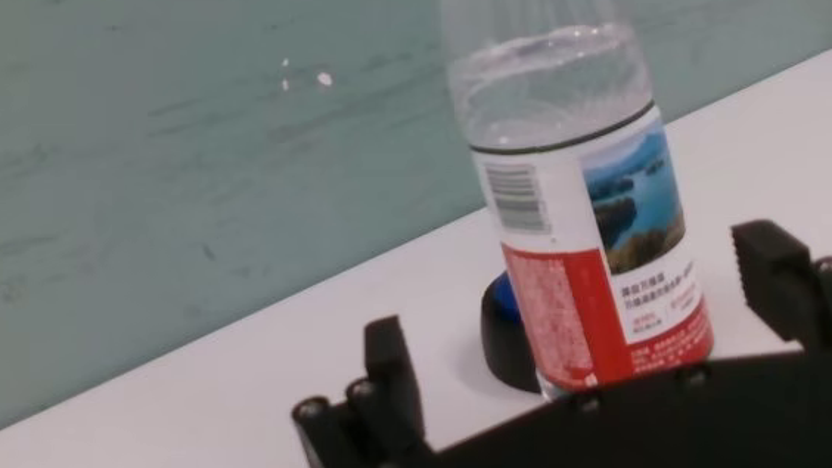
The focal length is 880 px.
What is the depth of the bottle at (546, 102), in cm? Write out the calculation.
Real size ≈ 6.3 cm
Endpoints: (461, 128), (647, 73)
Size in the image = √((647 − 461)² + (128 − 73)²) = 194 px
Depth = focal length × real size ÷ size in the image = 880 × 6.3 ÷ 194 = 28.6 cm
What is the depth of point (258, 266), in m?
0.56
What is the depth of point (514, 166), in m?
0.29
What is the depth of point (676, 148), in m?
0.63
